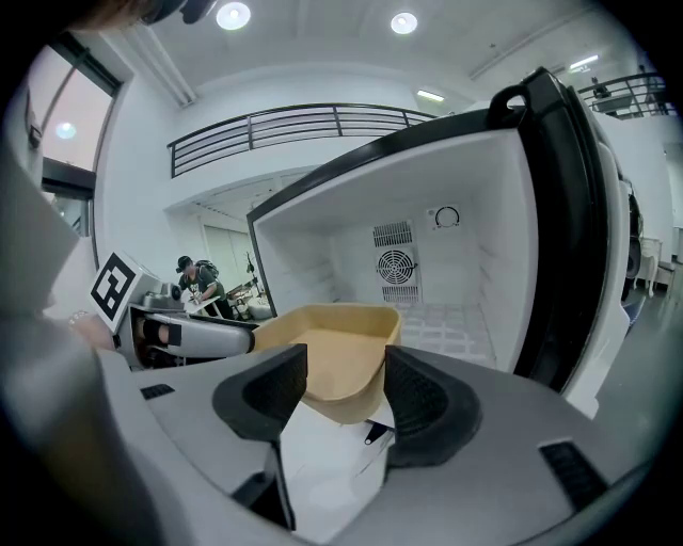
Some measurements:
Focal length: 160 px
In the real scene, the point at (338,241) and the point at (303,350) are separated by 37 cm, point to point.
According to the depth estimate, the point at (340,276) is 46 cm from the camera.
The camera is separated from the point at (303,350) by 9 cm.
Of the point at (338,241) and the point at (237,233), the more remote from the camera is the point at (237,233).
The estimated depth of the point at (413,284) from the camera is 35 cm.
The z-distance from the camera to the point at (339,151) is 226 cm.
